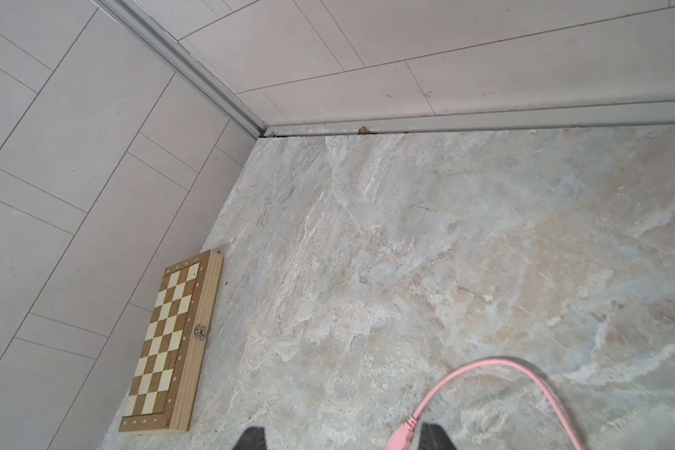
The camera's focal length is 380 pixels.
is the robot hand on the right or left of the pink plug @ (x=403, y=437) in this shot?
Left
gripper goes 27 cm forward, fingertips past the pink plug @ (x=403, y=437)? (Y/N)
Y
